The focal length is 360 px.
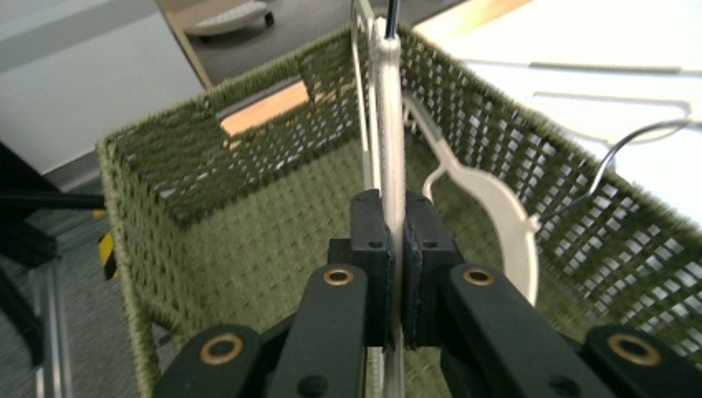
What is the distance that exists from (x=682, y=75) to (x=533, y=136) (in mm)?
306

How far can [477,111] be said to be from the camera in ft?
0.856

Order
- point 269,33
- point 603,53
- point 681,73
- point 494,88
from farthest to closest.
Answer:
point 269,33
point 603,53
point 681,73
point 494,88

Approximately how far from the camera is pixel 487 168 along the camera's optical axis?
28.4 centimetres

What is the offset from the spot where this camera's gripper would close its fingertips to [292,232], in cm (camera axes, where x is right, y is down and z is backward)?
(-6.4, 2.4, -21.9)

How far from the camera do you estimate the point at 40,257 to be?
113.6cm

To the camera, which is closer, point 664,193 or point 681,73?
point 664,193

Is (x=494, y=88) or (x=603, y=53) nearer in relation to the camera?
(x=494, y=88)

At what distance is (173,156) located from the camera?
0.304m

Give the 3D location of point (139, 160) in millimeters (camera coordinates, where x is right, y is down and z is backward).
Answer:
(-171, -32, -289)

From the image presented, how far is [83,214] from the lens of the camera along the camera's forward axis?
4.145 ft

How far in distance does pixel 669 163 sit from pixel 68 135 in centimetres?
151.5

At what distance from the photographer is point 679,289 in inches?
7.47

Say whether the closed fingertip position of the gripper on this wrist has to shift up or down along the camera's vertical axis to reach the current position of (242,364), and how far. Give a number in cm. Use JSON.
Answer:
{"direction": "down", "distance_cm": 1.8}

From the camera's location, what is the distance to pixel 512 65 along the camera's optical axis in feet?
1.416

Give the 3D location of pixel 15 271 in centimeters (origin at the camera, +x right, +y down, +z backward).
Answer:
(-109.2, 23.4, -116.0)

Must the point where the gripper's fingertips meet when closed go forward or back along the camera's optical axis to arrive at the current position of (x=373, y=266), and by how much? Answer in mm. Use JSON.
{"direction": "back", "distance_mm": 34}

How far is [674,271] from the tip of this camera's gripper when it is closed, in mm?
178

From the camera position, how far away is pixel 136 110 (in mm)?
1277

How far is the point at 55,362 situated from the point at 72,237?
0.418 m

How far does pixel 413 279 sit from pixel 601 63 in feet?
1.526

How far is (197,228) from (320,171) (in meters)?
0.132

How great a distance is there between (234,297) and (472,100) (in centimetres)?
24.8

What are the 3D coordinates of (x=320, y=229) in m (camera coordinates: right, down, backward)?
(-0.029, 0.028, -0.330)

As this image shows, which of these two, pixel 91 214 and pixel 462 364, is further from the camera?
pixel 91 214

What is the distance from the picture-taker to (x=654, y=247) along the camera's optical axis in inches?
7.46

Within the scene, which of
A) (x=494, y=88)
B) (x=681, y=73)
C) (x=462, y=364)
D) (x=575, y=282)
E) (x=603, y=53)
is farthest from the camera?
(x=603, y=53)
